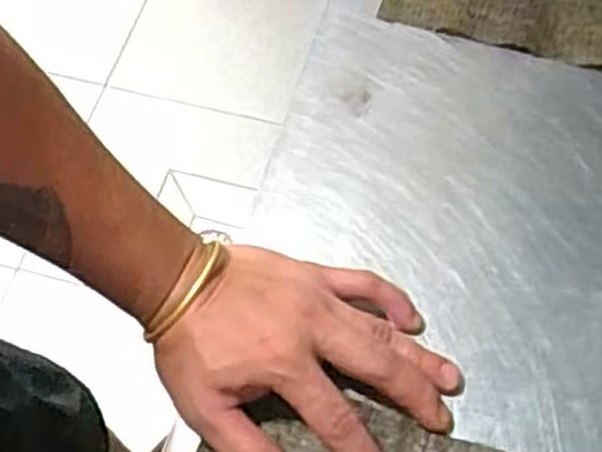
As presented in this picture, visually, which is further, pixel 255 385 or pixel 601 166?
pixel 601 166

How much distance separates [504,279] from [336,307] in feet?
0.366

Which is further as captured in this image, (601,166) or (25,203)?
(601,166)

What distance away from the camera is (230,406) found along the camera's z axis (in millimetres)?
429

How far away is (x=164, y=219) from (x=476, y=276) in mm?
185

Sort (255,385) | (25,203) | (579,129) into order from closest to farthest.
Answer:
(25,203)
(255,385)
(579,129)

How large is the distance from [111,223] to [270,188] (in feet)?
0.469

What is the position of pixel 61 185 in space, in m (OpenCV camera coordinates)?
(-0.110, -0.019, 0.390)

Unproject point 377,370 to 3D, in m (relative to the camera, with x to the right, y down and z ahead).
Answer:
(0.040, 0.075, 0.429)

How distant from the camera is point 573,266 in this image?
49.4 cm

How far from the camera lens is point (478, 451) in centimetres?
43.8

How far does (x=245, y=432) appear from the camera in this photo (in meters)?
0.429

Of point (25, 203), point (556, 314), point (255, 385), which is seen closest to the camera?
point (25, 203)

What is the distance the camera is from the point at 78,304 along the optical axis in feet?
4.748

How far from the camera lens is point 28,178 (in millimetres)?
378

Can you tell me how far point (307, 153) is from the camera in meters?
0.541

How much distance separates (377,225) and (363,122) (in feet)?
0.254

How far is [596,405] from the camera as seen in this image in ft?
1.489

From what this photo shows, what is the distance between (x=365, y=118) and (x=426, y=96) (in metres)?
0.044

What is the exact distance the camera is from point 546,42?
0.570 m

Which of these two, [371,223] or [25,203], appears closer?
[25,203]

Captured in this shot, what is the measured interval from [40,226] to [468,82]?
301 mm

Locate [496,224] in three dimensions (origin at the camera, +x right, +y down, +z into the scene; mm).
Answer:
(119, -1, 510)
